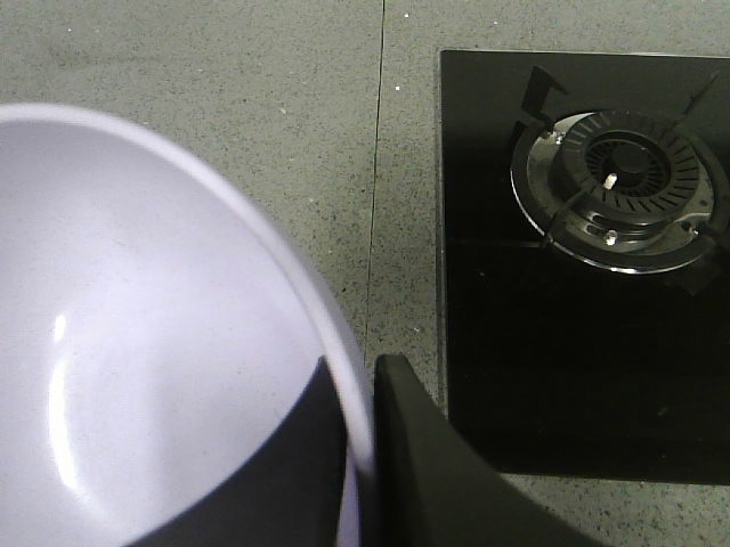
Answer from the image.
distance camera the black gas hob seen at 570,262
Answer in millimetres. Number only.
447
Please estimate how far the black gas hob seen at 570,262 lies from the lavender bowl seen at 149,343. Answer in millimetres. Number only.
364
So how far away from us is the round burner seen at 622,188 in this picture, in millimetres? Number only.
458
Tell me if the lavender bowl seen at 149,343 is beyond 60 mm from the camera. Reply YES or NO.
YES
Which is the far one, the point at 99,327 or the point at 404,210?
point at 404,210
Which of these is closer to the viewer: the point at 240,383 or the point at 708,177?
point at 240,383
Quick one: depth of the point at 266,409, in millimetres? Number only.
149
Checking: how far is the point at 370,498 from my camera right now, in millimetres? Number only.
92
